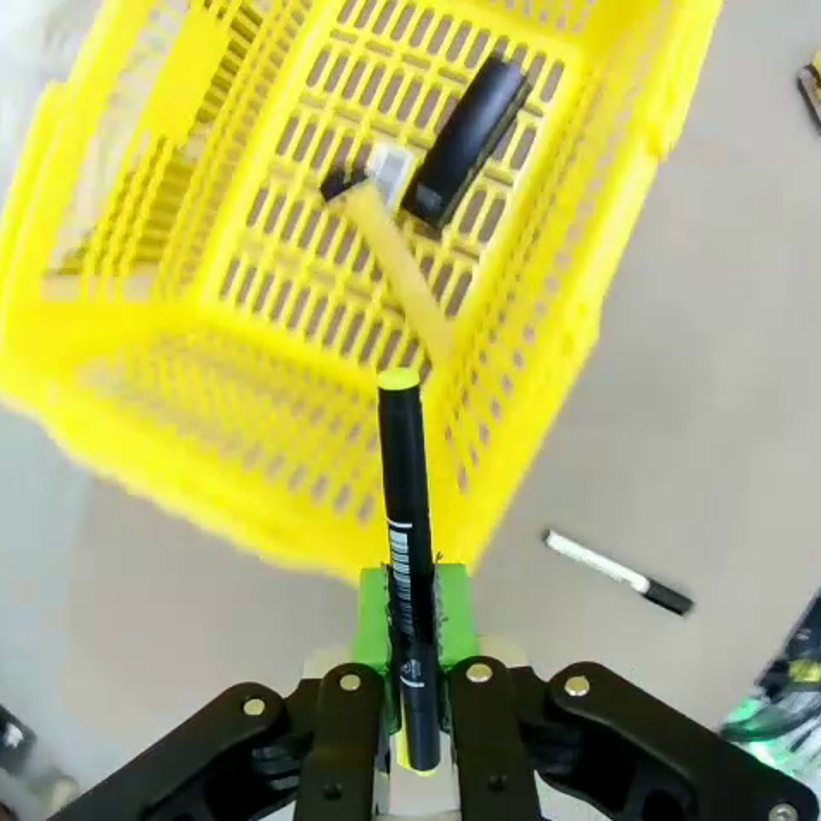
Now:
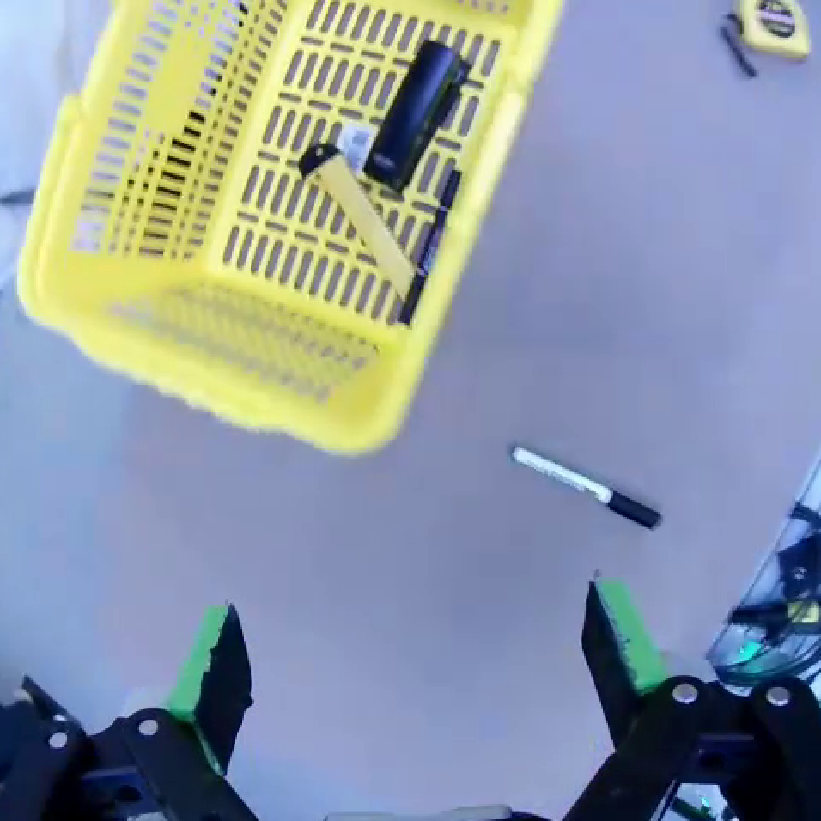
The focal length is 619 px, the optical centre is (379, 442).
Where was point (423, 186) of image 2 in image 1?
[466, 226]
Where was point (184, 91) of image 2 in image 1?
[195, 85]
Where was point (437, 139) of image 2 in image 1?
[485, 172]
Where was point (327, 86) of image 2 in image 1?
[358, 93]
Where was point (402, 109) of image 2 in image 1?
[456, 135]
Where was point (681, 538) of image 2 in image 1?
[709, 623]
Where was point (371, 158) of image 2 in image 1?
[413, 191]
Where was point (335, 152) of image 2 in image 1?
[366, 177]
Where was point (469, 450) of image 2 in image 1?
[497, 528]
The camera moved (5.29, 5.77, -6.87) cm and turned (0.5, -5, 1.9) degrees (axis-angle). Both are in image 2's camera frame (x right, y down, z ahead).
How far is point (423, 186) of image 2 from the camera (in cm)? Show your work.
Same point in image 1: (466, 226)
Lens distortion: too large to triangulate
Depth: about 45.8 cm
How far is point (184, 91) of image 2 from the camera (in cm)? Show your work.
Same point in image 1: (195, 85)
Lens distortion: too large to triangulate
Depth: about 37.8 cm
